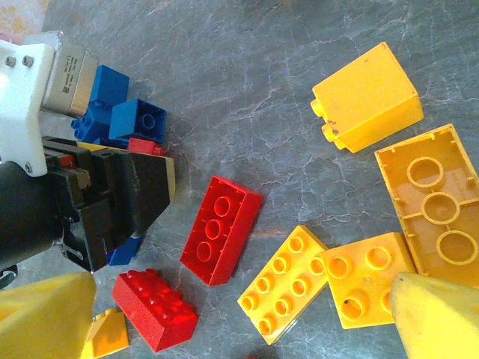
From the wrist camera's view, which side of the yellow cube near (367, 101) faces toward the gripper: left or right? left
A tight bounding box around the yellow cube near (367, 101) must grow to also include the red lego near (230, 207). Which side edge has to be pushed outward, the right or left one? left
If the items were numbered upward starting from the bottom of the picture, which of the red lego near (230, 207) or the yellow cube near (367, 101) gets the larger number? the yellow cube
